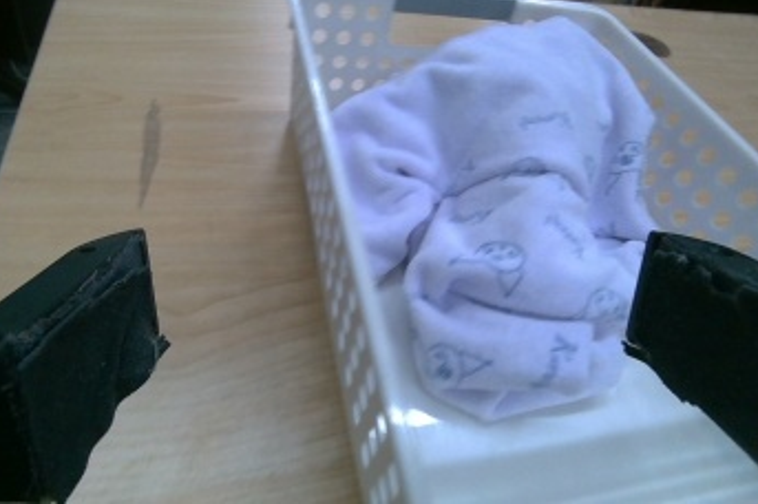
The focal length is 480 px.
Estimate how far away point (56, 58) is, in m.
0.32
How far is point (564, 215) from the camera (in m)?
0.21
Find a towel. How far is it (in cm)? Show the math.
Location: (493, 142)
Opposite edges: (470, 35), (566, 401)
Size in pixels = sqrt((566 - 470)**2 + (401 - 35)**2) = 378 px
Real size ~ 19.2 cm
Depth = focal length * real size / size in pixels = 480 * 19.2 / 378 = 24.4 cm
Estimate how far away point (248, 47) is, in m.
0.37
